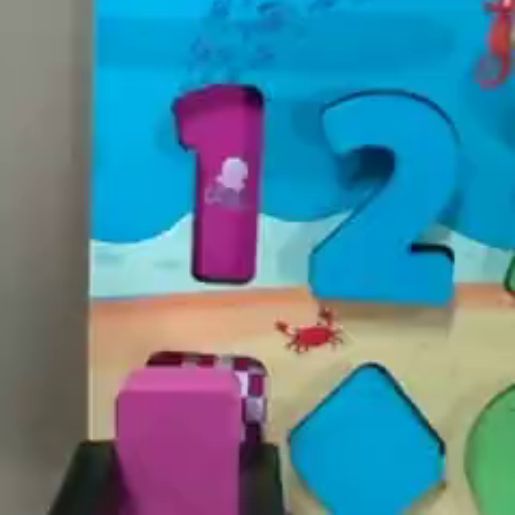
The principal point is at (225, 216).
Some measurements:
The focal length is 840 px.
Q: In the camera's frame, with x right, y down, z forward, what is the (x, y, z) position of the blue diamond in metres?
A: (0.028, 0.047, 0.166)
